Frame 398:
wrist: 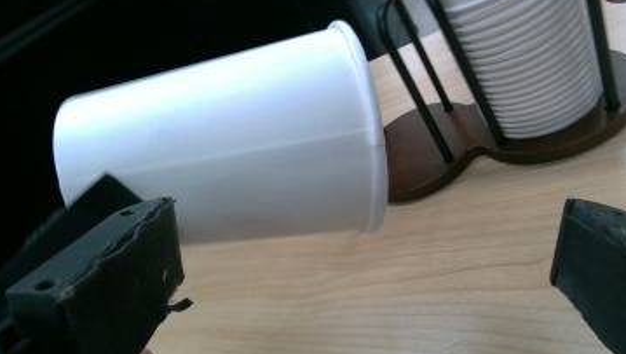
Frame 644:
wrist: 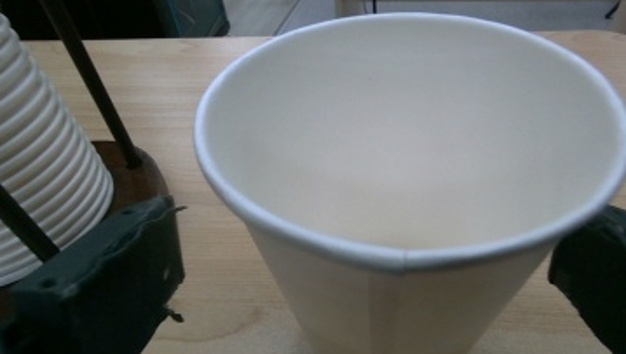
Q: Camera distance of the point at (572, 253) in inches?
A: approximately 2.8 inches
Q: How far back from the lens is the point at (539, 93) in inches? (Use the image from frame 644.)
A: approximately 3.1 inches
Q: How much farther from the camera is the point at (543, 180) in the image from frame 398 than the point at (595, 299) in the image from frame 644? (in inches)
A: 6.2 inches
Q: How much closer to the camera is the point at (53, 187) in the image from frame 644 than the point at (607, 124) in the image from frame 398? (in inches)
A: 2.7 inches
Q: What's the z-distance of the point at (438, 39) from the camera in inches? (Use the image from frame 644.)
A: approximately 3.7 inches
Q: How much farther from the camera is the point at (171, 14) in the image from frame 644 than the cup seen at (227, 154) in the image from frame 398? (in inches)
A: 50.2 inches
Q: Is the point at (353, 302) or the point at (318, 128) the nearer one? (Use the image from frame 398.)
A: the point at (318, 128)
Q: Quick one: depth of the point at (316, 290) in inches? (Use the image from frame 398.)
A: approximately 11.1 inches
